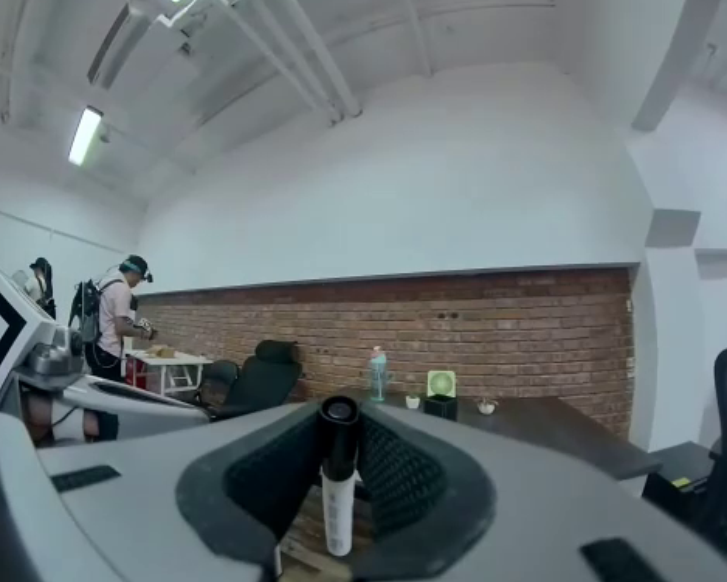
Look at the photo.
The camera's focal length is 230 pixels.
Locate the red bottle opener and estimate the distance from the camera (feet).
I'd need a view that shows the red bottle opener, and this one doesn't.
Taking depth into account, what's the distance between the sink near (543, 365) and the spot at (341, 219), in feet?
I can't find the sink in this picture.
